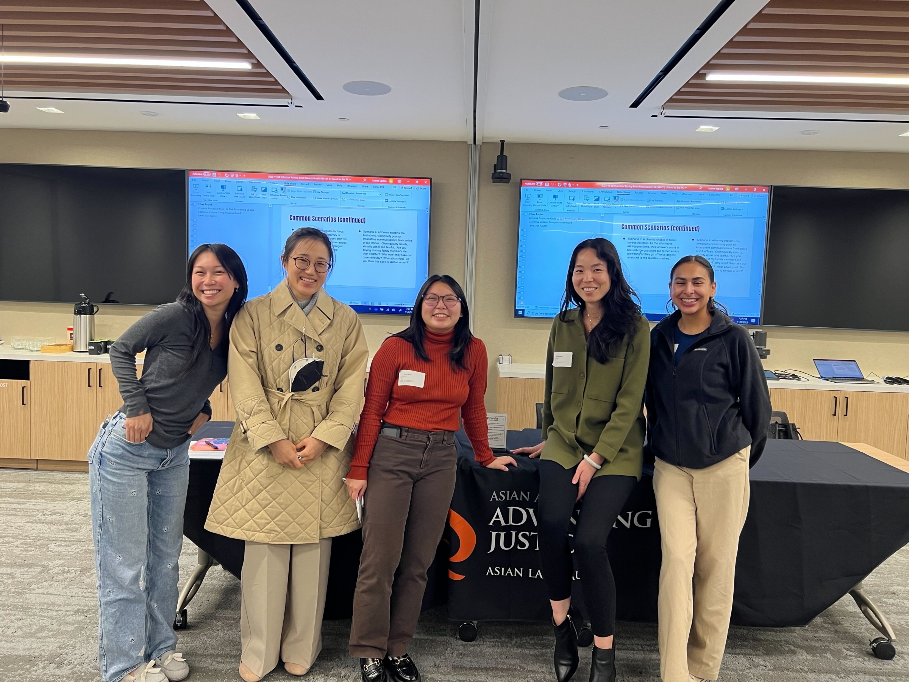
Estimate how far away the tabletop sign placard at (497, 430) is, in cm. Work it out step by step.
Endpoints: (497, 412), (496, 448)
Actual span ~ 15.4 cm
Span in the image = sqrt((497 - 496)**2 + (448 - 412)**2) = 36 px
Focal length ~ 600 px
Depth = focal length * actual span / span in the image = 600 * 15.4 / 36 = 256.7 cm
